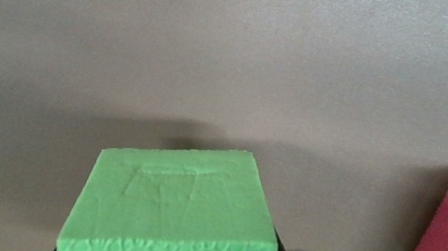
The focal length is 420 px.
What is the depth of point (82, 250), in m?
0.114
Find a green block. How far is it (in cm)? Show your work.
Location: (168, 243)
Endpoints: (58, 239), (275, 239)
Apparent size = 275 - 58 = 217 px
Physical size ~ 6.0 cm
Distance from the camera = focal length * physical size / apparent size = 420 * 6.0 / 217 = 11.6 cm
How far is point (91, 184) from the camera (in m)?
0.143
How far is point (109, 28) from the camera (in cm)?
19.6
